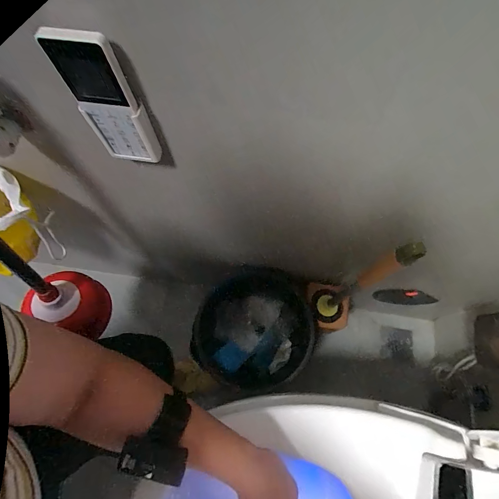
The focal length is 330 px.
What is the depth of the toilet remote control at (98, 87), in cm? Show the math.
Edges: (64, 28), (147, 162)
True span parallel to the image plane ≈ 15.2 cm
Apparent span = √((147 - 64)² + (162 - 28)²) = 158 px
Depth = focal length × true span / apparent span = 330 × 15.2 / 158 = 31.7 cm
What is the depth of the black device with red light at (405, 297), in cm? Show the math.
Edges: (372, 295), (437, 298)
True span parallel to the image plane ≈ 16.0 cm
Apparent span = √((437 - 372)² + (298 - 295)²) = 65 px
Depth = focal length × true span / apparent span = 330 × 16.0 / 65 = 81.2 cm
